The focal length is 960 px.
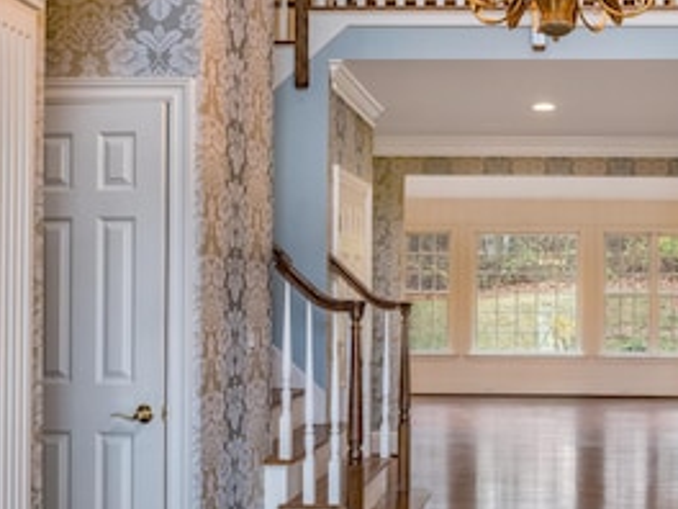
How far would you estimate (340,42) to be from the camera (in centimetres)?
544

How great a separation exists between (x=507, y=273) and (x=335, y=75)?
6926mm

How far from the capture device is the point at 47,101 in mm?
3775

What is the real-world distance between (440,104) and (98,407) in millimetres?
3769

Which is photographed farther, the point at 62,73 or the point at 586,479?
the point at 586,479

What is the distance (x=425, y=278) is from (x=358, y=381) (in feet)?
26.7

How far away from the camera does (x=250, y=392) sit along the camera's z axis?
417cm

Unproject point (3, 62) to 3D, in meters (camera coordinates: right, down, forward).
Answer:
(-0.75, -0.43, 2.40)

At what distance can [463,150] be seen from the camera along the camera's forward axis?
30.2ft

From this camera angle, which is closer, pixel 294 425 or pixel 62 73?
pixel 62 73

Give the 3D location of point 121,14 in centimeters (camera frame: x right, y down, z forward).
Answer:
(-76, -87, 373)

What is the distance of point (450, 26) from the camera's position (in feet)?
17.6

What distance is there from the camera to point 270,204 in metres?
4.59

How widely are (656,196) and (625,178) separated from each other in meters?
0.53

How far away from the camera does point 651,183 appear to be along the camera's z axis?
36.8 feet

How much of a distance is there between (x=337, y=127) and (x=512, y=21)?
2.36 meters

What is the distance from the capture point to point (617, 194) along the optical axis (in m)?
11.5

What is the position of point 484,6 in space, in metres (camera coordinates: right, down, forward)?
(0.54, -0.92, 3.56)

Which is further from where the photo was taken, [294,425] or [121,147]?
[294,425]

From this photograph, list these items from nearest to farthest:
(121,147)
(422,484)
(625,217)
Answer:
(121,147) < (422,484) < (625,217)

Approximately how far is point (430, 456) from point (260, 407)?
147 inches

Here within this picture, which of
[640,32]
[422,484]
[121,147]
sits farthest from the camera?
[422,484]

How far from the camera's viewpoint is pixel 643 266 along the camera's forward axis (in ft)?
37.9
